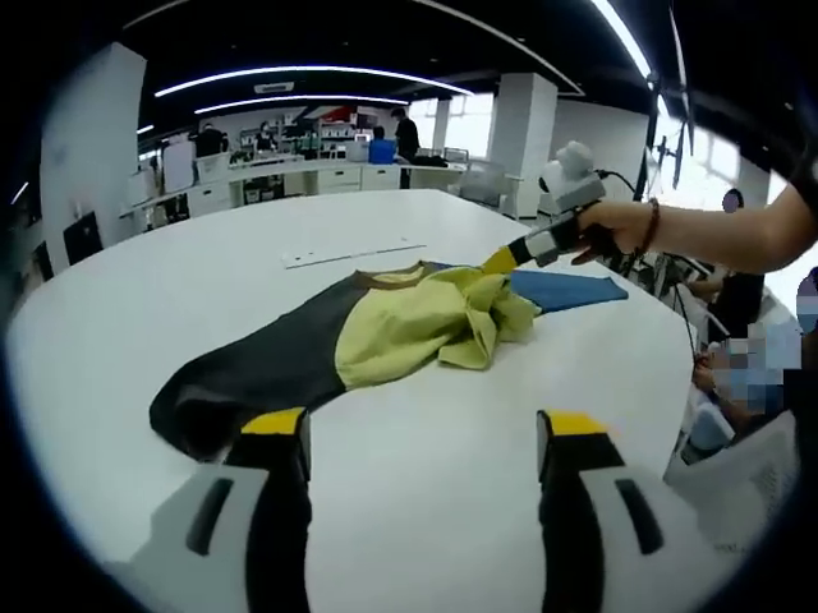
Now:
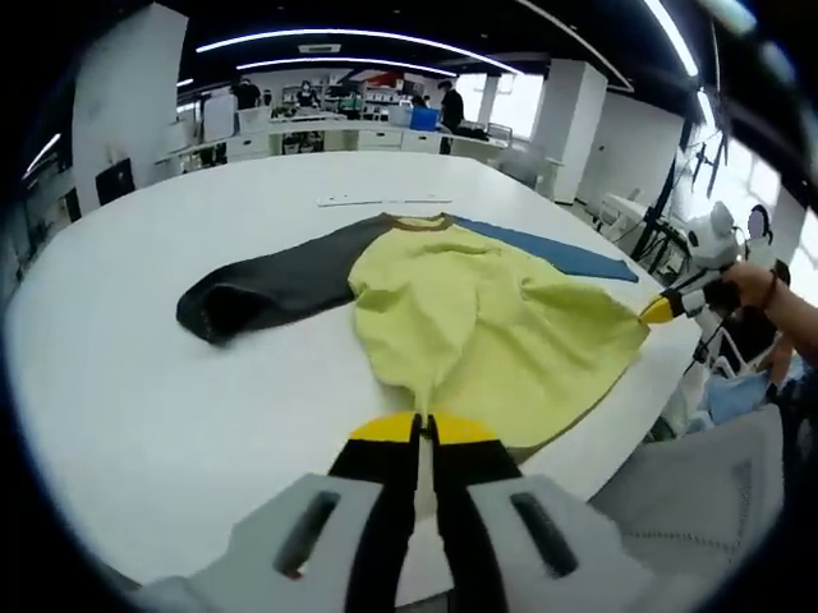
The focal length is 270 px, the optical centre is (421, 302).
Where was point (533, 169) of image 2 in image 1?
[494, 188]
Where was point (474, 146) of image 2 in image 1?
[434, 174]
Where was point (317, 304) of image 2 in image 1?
[304, 400]
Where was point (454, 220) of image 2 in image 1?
[433, 267]
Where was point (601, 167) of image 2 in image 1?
hidden
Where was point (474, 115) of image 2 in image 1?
[429, 141]
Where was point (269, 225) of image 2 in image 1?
[235, 297]
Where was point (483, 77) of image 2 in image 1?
[434, 102]
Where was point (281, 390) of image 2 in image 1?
hidden
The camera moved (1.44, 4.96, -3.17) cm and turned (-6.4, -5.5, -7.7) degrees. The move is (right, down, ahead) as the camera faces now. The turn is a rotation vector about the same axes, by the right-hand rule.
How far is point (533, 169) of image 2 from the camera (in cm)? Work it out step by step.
In image 1: (494, 188)
Lens distortion: too large to triangulate
Estimated depth: about 248.0 cm
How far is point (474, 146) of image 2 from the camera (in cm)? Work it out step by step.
In image 1: (434, 174)
Lens distortion: too large to triangulate
Estimated depth: about 261.7 cm
